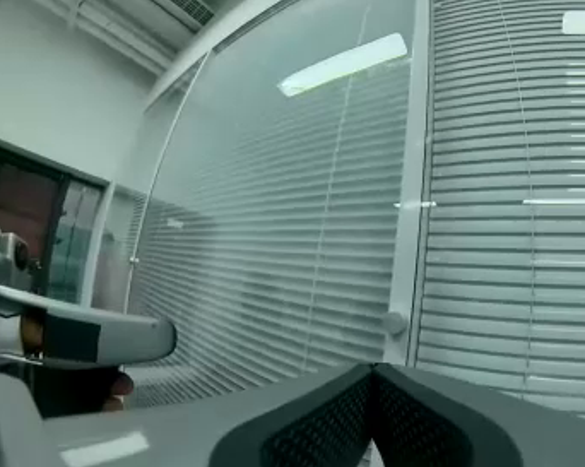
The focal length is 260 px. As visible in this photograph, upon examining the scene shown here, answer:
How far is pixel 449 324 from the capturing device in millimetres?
280

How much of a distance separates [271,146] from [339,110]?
0.200m

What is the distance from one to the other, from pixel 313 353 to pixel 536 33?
0.700 metres

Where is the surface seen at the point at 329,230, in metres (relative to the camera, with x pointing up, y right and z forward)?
(0.006, 0.064, 0.458)

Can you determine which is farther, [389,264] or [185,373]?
[185,373]

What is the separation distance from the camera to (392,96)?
1.421ft

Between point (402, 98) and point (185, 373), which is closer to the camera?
point (402, 98)

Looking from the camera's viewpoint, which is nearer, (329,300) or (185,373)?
(329,300)

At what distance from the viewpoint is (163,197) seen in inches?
42.05

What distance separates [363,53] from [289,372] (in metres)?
0.694

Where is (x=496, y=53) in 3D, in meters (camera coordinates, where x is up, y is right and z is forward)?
(0.329, 0.324, 0.304)

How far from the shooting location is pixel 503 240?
9.93 inches

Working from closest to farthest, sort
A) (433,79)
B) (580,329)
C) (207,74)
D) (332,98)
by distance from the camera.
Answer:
(580,329), (433,79), (332,98), (207,74)

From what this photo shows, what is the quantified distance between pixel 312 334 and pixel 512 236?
13.83 inches

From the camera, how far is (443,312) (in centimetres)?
28.9

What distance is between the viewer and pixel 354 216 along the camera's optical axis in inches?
16.77

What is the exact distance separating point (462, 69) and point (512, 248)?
339 mm

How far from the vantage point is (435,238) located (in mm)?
321

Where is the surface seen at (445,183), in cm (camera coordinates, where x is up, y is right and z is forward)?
(7.7, 21.7, 32.7)

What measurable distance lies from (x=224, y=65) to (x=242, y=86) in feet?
1.107

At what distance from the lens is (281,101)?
0.680 m

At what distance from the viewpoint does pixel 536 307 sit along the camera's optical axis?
0.672 ft

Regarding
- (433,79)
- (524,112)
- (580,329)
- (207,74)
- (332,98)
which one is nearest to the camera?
(580,329)
